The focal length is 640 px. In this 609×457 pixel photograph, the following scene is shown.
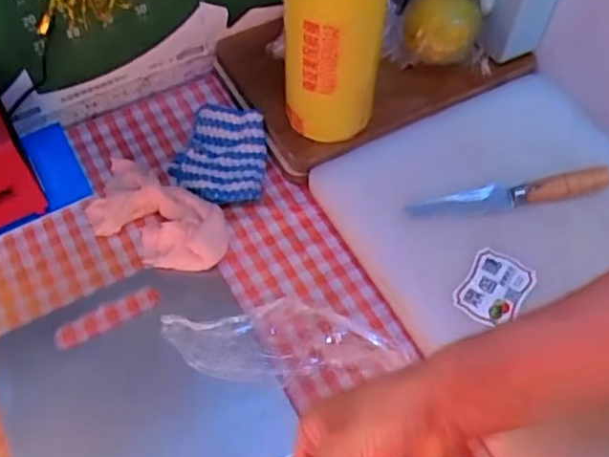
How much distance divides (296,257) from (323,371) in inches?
5.06

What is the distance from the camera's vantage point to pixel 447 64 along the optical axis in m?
0.73

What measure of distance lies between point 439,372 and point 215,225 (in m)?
0.33

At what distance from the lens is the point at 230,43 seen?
0.82 metres

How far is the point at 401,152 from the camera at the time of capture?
0.73 metres

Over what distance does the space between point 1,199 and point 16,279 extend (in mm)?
85

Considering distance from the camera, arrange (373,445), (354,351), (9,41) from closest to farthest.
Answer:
(373,445) < (354,351) < (9,41)

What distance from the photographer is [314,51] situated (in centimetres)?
60.8

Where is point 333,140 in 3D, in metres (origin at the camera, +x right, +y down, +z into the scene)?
(0.031, -0.096, 0.700)

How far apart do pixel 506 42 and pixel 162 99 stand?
0.42 meters

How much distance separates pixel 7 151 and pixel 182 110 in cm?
24.2

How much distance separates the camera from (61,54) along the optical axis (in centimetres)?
72.1

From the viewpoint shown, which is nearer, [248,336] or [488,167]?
[248,336]

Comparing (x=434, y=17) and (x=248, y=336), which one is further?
(x=434, y=17)

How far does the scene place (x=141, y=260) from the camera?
0.67 meters

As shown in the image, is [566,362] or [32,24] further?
[32,24]

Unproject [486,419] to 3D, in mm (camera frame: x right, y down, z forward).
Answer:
(108, 114, 390)

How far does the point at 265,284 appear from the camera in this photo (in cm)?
64.9

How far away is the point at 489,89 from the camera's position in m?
0.76

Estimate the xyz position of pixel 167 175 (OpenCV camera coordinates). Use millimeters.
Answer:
(-159, -62, 732)

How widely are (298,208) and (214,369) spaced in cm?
20.4

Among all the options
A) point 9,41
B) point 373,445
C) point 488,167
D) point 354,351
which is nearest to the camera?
point 373,445

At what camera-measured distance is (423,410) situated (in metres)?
0.38
